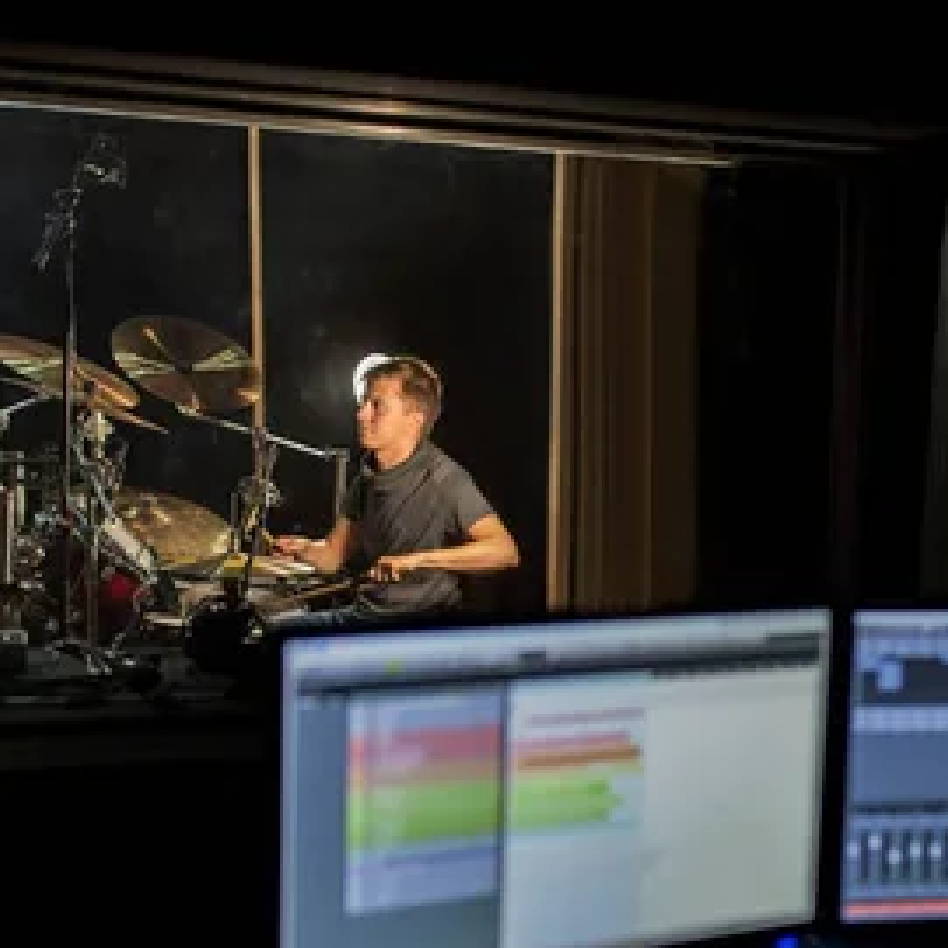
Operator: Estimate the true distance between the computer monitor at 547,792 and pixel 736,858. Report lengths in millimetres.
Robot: Approximately 209 mm
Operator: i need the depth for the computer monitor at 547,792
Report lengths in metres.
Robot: Approximately 2.373 m
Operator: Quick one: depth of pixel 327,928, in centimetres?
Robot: Approximately 232.0 cm
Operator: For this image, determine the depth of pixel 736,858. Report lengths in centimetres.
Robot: Approximately 244.9 cm
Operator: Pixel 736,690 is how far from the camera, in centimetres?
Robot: Approximately 242.2 cm
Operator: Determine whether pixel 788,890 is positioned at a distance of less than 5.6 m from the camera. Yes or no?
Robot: Yes
